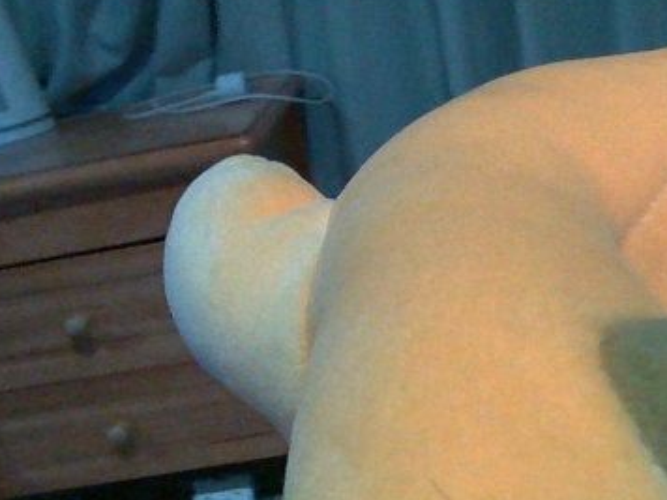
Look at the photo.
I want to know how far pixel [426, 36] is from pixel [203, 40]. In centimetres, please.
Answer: It's about 31.0 centimetres.
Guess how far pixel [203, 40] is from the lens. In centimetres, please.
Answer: Approximately 105.6 centimetres.
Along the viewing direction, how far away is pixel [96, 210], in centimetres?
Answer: Around 85.7 centimetres.
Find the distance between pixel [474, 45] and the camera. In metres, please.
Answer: Approximately 0.944 metres.
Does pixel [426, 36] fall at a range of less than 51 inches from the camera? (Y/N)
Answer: Y
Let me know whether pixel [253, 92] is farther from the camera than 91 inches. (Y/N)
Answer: N
